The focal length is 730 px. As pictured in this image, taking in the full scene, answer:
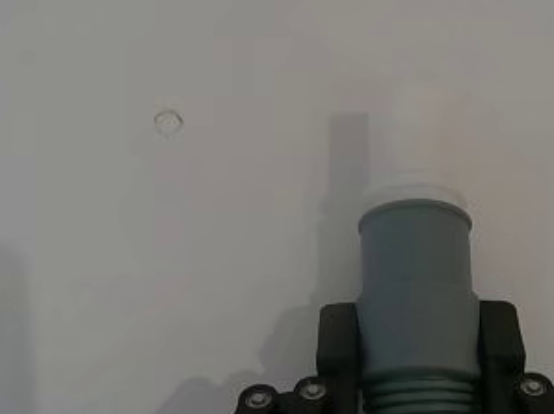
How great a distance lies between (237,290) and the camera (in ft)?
0.60

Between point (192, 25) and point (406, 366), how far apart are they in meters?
0.12

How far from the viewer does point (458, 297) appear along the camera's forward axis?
155 millimetres

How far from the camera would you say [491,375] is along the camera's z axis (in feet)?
0.48

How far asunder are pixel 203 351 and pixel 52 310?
0.125 ft

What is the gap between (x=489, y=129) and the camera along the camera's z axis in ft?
0.61

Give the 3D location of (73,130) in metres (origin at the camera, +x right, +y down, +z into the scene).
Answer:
(-0.053, -0.020, 0.205)

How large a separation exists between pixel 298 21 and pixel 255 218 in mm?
59

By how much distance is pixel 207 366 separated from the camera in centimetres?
17.7

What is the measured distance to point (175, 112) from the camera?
7.99 inches

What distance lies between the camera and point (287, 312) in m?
0.18

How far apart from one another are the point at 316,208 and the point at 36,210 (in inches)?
2.80

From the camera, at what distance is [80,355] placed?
0.18m

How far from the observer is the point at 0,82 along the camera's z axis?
21.5 centimetres

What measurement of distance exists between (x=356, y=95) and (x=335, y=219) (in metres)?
0.04

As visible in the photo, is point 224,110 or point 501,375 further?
point 224,110

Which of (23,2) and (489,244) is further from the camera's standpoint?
(23,2)

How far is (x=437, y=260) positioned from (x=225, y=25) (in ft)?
0.31

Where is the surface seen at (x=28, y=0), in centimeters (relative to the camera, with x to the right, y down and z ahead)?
(-7.0, -5.9, 22.6)

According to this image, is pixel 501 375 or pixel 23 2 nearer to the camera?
pixel 501 375

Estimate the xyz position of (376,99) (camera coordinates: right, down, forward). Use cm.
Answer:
(2.7, -2.9, 19.8)
